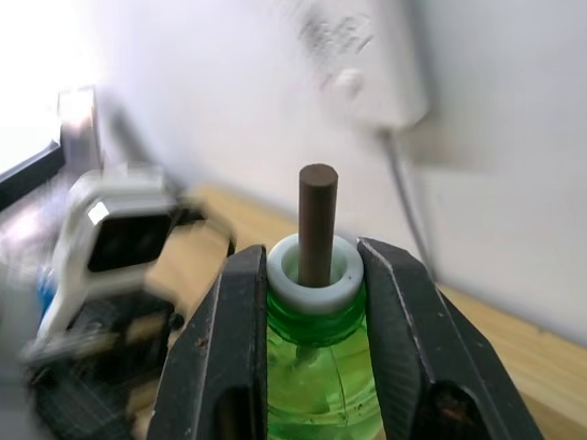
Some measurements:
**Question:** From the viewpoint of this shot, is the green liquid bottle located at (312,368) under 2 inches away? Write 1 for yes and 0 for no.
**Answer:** 0

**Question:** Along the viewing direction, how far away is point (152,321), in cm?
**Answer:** 19.7 centimetres from the camera.

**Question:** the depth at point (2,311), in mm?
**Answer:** The camera is 244 millimetres from point (2,311).

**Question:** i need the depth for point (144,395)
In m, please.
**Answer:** The camera is 0.194 metres from point (144,395).

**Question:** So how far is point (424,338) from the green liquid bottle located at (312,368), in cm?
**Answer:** My estimate is 3.9 centimetres.

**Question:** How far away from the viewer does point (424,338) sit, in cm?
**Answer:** Somewhere near 6.6 centimetres.

